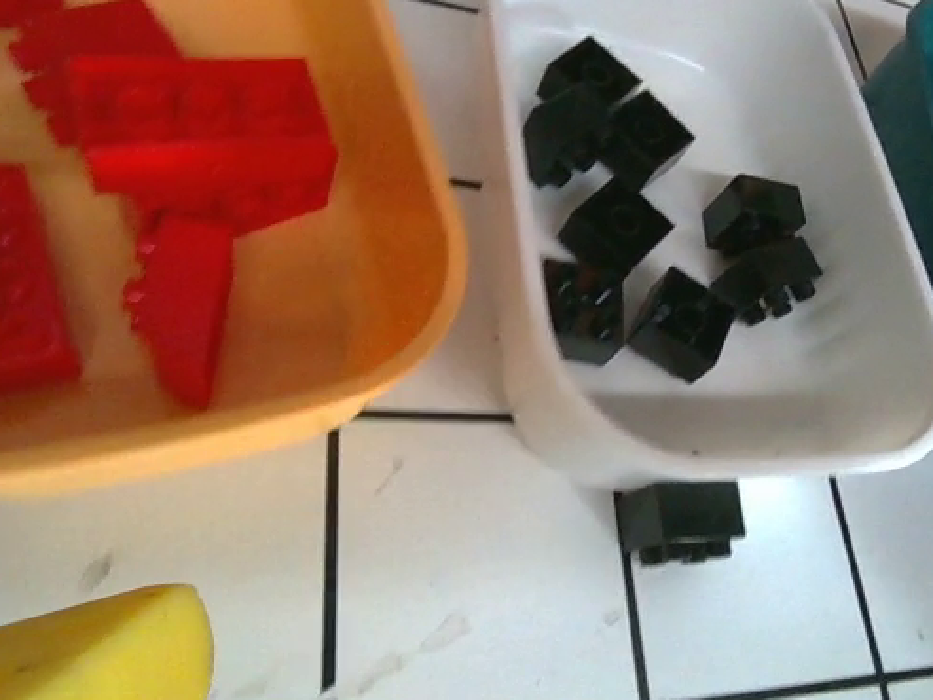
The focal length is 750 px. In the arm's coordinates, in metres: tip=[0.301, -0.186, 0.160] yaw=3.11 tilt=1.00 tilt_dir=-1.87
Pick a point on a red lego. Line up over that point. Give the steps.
Red lego: at (177, 302)
Spot straight below the gripper: (372, 689)
Offset right in the picture ≈ -0.072 m
Offset up in the picture ≈ 0.094 m
Picture right, in the arm's axes = (cos(yaw), sin(yaw)) = (cos(3.11), sin(3.11)) = (-1.000, 0.032)
Picture up, in the arm's axes = (-sin(yaw), cos(yaw)) = (-0.032, -1.000)
Move = offset right × picture right + offset up × picture up = -0.072 × (-1.000, 0.032) + 0.094 × (-0.032, -1.000) = (0.069, -0.096) m
Goal = tip + move = (0.301, -0.186) + (0.069, -0.096) = (0.370, -0.282) m
Length of the move = √(0.069² + (-0.096)²) = 0.118 m
Lined up already (within 0.02 m)? 0.118 ≥ 0.02, so no
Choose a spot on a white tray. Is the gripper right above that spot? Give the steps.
White tray: at (839, 384)
Spot straight below the gripper: (372, 689)
Offset right in the picture ≈ 0.171 m
Offset up in the picture ≈ 0.118 m
Picture right, in the arm's axes = (cos(yaw), sin(yaw)) = (cos(3.11), sin(3.11)) = (-1.000, 0.032)
Picture up, in the arm's axes = (-sin(yaw), cos(yaw)) = (-0.032, -1.000)
Move = offset right × picture right + offset up × picture up = 0.171 × (-1.000, 0.032) + 0.118 × (-0.032, -1.000) = (-0.175, -0.113) m
Goal = tip + move = (0.301, -0.186) + (-0.175, -0.113) = (0.126, -0.299) m
Length of the move = √((-0.175)² + (-0.113)²) = 0.208 m
Lined up (within 0.02 m)? 0.208 ≥ 0.02, so no
